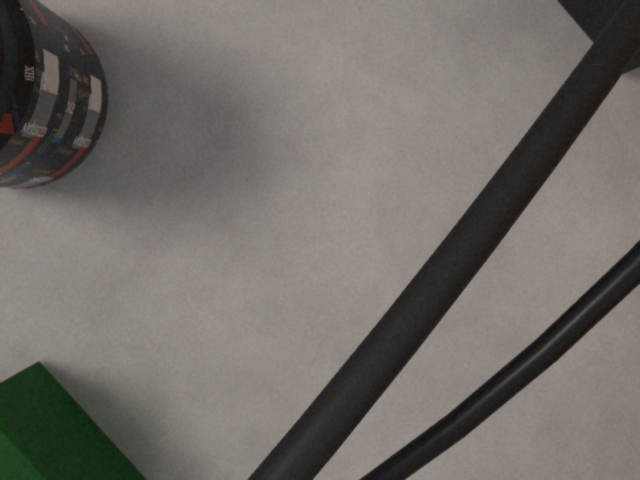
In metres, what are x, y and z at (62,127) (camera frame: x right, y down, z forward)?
(-0.102, -0.045, 0.301)

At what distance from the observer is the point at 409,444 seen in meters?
0.17

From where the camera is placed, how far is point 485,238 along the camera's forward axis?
167 millimetres

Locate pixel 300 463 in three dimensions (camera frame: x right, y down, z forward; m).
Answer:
(-0.004, 0.046, 0.155)

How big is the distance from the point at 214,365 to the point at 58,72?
0.503ft

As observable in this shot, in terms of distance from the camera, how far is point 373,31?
1.162 feet

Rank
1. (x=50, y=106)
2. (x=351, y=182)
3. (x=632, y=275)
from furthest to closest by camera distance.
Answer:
1. (x=351, y=182)
2. (x=50, y=106)
3. (x=632, y=275)

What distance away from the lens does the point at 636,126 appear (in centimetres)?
35.6

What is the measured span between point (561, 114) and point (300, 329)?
0.680 ft

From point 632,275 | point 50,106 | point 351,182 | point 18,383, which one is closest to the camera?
point 632,275

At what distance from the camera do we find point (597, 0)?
320mm

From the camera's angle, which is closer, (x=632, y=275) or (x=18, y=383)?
(x=632, y=275)

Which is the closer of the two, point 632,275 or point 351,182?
point 632,275

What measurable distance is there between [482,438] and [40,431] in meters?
0.20

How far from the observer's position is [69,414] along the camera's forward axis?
346 millimetres

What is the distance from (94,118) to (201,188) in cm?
5.8

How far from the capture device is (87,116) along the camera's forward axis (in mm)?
324

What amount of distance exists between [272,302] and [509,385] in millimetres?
214

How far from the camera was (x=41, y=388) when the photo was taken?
1.122 feet

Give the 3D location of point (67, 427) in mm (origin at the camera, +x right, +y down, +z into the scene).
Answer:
(-112, 83, 336)

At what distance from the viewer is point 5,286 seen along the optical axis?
0.36m

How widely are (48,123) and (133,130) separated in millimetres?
73
